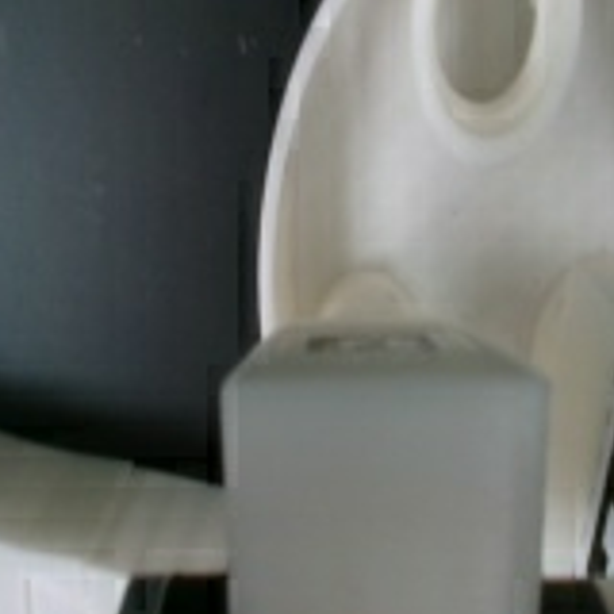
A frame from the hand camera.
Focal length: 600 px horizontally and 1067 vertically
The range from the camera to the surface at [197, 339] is 17.5 cm.
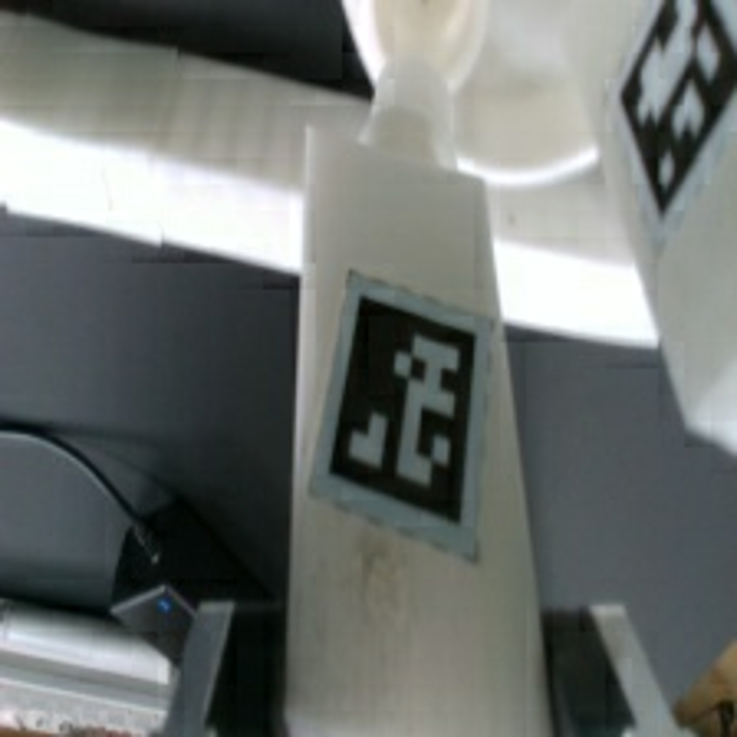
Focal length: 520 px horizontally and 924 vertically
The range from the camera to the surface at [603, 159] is 12.7 cm.
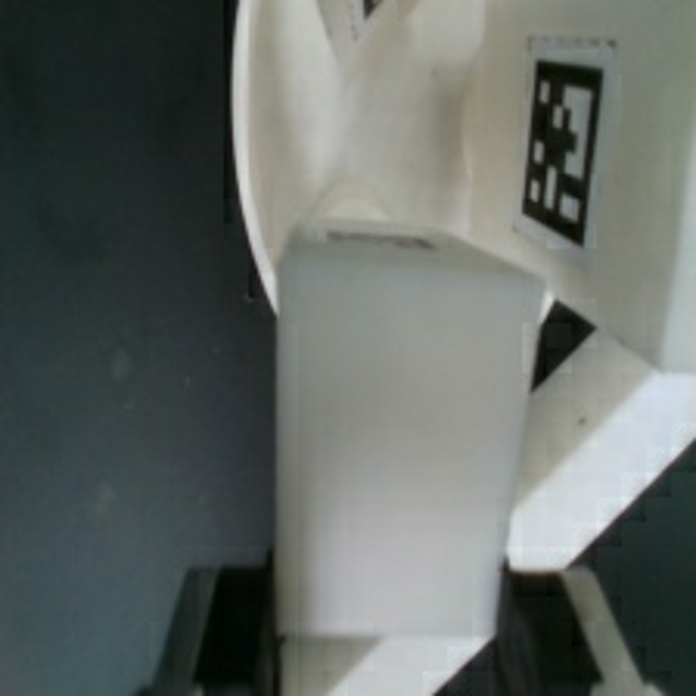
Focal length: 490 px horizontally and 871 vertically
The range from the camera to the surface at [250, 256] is 16.9 cm.
